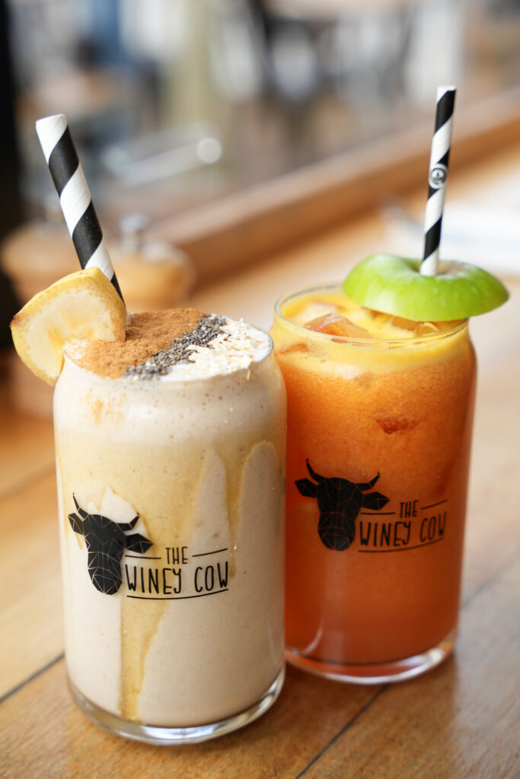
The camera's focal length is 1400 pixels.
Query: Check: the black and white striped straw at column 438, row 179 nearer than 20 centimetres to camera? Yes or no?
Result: No
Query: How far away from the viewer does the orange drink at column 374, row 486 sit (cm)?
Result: Roughly 49.9 centimetres.
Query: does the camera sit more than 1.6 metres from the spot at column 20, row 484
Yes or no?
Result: No
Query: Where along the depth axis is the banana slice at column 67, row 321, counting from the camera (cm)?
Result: It's about 47.8 centimetres away.
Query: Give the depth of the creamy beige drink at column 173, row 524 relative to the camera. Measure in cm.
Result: The camera is 46.3 centimetres from the creamy beige drink at column 173, row 524.
